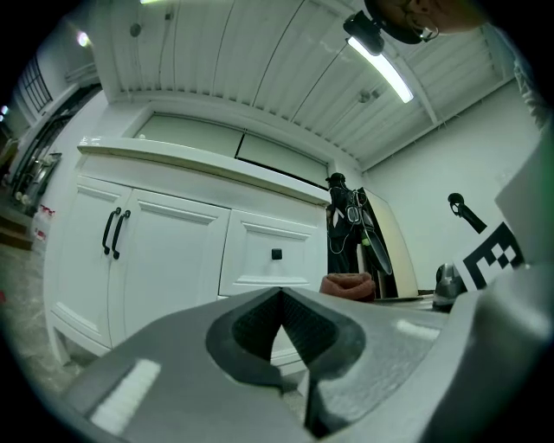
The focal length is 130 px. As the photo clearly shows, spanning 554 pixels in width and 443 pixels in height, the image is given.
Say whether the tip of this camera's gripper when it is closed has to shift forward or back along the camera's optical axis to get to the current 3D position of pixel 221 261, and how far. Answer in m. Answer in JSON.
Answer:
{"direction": "forward", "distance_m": 0.190}

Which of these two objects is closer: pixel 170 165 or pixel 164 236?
pixel 164 236

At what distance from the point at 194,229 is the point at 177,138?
215.9 cm

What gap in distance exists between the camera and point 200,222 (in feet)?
1.007

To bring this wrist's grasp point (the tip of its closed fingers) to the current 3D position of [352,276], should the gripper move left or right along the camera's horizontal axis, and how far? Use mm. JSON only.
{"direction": "right", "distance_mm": 80}

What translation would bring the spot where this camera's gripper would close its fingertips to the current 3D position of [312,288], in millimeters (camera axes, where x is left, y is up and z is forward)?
(-102, -160, 271)

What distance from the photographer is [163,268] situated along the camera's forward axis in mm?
239

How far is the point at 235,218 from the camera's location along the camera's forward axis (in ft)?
1.118

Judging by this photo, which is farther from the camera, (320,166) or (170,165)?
(320,166)

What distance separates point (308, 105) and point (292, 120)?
0.414m

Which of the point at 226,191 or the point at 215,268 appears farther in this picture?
the point at 226,191

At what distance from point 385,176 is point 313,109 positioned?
1.964 metres

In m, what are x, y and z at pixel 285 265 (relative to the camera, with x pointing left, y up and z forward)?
(-0.020, -0.128, 0.370)

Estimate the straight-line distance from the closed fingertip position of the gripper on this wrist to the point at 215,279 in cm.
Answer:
25.1

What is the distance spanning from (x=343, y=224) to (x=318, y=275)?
943 millimetres

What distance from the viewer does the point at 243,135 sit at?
1.956 m

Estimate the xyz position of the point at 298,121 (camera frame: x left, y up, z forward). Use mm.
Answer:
(-360, 1818, 2005)

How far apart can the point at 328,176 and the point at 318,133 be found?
2.906 ft

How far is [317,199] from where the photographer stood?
458 mm

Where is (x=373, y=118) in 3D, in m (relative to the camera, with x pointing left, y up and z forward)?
(-1.621, 1.770, 1.568)

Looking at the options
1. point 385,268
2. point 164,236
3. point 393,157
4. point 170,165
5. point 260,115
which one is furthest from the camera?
point 393,157

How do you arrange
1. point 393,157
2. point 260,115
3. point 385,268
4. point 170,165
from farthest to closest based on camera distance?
point 393,157 > point 260,115 > point 385,268 > point 170,165

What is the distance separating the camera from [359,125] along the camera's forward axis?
180.2cm

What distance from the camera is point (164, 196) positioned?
0.275m

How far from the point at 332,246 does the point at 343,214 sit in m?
0.335

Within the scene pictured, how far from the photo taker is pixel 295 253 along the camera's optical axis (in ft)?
1.293

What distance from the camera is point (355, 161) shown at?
2.619m
